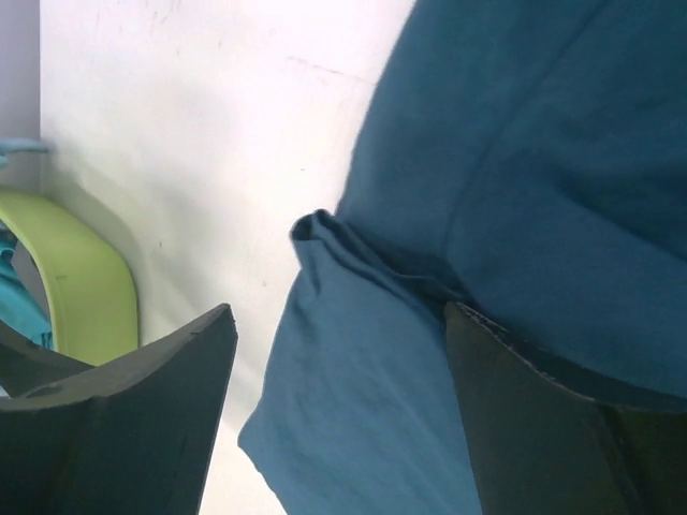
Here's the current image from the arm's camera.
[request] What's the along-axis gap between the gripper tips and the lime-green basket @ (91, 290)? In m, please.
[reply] 0.127 m
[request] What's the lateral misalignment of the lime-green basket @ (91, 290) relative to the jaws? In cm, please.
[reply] left 21.5 cm
